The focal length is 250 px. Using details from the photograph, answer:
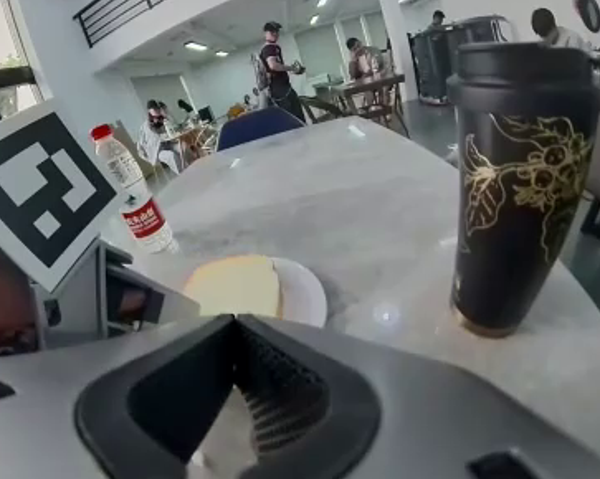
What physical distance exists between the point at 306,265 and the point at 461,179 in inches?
7.40

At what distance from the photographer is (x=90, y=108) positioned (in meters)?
2.887

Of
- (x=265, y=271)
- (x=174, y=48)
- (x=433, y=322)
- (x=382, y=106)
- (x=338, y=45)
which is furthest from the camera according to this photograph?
(x=338, y=45)

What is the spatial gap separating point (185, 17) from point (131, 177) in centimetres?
424.9

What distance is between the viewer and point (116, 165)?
0.975 feet

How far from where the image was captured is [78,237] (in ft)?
0.257

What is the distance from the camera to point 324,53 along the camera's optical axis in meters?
5.068

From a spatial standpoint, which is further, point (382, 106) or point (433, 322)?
point (382, 106)

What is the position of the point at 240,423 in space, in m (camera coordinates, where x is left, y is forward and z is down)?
(0.037, 0.168, 0.140)

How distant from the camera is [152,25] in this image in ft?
8.546

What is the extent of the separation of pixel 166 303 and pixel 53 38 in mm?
5232

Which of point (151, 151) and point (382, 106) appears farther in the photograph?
point (151, 151)

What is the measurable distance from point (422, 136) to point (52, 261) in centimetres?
279.3

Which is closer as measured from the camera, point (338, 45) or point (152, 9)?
point (152, 9)

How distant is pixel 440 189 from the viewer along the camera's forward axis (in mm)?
359

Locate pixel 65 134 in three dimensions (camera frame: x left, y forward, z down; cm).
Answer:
(10.1, 7.2, -4.4)

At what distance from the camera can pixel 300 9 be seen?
3.732 meters

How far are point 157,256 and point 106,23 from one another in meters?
5.118

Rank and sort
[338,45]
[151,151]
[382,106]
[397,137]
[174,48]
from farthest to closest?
1. [338,45]
2. [174,48]
3. [151,151]
4. [382,106]
5. [397,137]

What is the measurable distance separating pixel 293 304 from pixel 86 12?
5.724 m

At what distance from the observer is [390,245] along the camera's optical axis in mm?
296

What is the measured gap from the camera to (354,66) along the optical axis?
285.1 cm

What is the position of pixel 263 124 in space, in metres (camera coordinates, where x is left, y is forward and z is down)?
(0.133, 0.936, -0.464)
